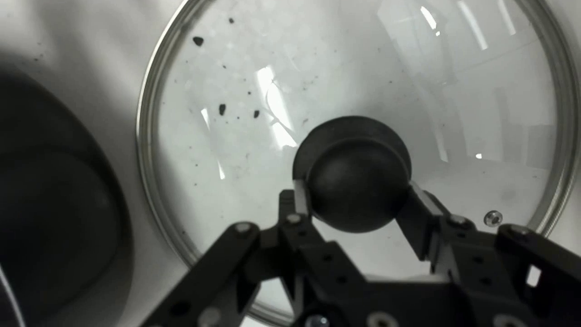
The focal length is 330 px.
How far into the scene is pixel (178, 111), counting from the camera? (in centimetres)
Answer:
About 20.9 centimetres.
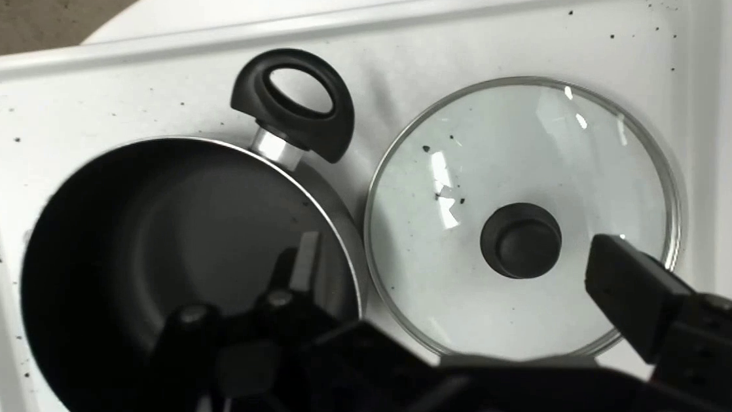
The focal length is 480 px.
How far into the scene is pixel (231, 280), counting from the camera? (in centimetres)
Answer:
About 44.2 centimetres.
